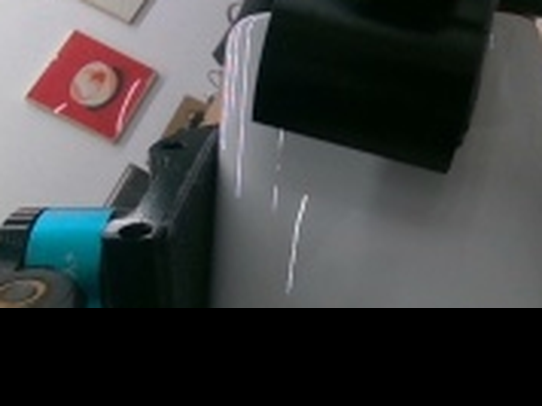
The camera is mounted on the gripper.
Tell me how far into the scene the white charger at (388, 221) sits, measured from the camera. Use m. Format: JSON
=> {"result_m": 0.08}
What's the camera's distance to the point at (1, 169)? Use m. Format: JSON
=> {"result_m": 3.22}
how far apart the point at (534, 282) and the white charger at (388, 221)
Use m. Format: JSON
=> {"result_m": 0.02}
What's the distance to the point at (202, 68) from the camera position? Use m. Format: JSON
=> {"result_m": 3.56}
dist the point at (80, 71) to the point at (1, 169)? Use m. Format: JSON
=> {"result_m": 0.62}
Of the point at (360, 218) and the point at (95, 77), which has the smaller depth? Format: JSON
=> {"result": "point at (360, 218)"}
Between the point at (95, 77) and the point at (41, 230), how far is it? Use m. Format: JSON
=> {"result_m": 3.49}
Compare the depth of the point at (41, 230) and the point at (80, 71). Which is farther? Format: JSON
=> {"result": "point at (80, 71)"}
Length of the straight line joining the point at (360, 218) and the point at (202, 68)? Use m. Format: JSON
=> {"result_m": 3.52}
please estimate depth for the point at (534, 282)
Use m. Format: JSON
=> {"result_m": 0.08}
